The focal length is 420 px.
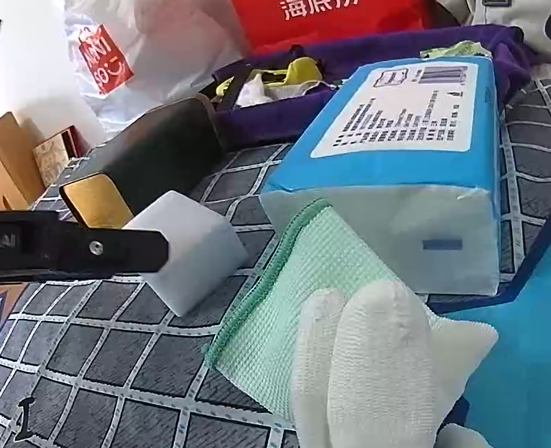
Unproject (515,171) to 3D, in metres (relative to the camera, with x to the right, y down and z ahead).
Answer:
(0.132, -0.036, 0.212)

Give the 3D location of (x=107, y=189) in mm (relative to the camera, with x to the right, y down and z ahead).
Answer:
(-117, -29, 279)

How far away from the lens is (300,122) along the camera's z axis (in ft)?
1.059

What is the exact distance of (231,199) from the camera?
29.4cm

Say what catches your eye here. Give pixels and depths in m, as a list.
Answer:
- white glove (376, 372): 0.085 m

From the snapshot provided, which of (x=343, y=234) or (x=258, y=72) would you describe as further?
(x=258, y=72)

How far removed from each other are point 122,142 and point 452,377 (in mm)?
288

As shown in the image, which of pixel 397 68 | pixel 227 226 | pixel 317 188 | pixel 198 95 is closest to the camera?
pixel 317 188

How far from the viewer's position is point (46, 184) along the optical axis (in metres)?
0.975

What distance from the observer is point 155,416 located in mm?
164

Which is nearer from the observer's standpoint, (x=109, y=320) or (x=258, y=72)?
(x=109, y=320)

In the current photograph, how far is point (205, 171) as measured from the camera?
13.64 inches

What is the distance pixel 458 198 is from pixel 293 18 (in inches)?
17.20

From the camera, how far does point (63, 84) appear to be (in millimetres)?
836

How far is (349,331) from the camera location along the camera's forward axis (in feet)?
0.294

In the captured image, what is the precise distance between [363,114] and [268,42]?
385 mm

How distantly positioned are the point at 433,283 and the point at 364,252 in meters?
0.053

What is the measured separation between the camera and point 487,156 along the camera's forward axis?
138mm
